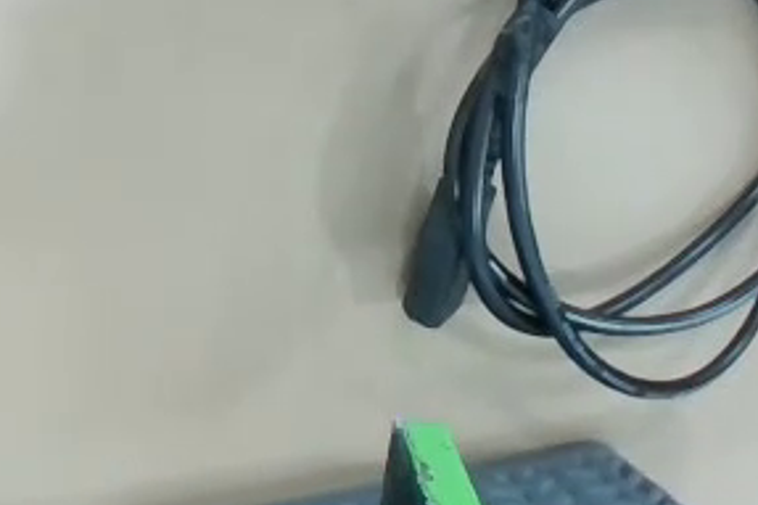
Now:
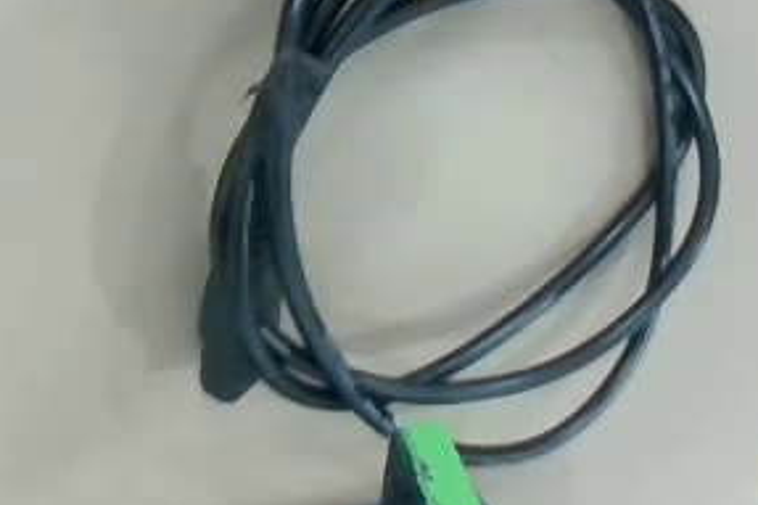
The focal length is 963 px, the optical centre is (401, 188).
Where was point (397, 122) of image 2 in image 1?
[599, 82]
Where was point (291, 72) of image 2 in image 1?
[533, 20]
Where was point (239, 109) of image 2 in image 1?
[470, 61]
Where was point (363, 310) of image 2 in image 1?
[556, 250]
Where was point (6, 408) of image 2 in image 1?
[199, 345]
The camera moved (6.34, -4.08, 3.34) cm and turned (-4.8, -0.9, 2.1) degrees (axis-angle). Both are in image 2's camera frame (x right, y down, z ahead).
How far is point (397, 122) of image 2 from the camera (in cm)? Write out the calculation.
Same point in image 1: (599, 82)
Lens distortion: small
Corrected for the turn = (599, 82) rotated by (4.8, 0.9, -2.1) degrees = (612, -9)
Shift in x = 612 - 397 = 215 px
Pixels from centre = 612 - 401 = 211 px
Depth = (focal length * move right - pixels from centre * move ahead) / shift = (963 * 6.34 - 211 * 3.34) / 215 = (6105.42 - 704.74) / 215 = 5400.68 / 215 = 25.1 cm
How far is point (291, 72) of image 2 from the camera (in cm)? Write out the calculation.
Same point in image 1: (533, 20)
Lens distortion: small
Corrected for the turn = (533, 20) rotated by (4.8, 0.9, -2.1) degrees = (543, -70)
Shift in x = 543 - 291 = 252 px
Pixels from centre = 543 - 401 = 142 px
Depth = (focal length * move right - pixels from centre * move ahead) / shift = (963 * 6.34 - 142 * 3.34) / 252 = (6105.42 - 474.28) / 252 = 5631.14 / 252 = 22.3 cm
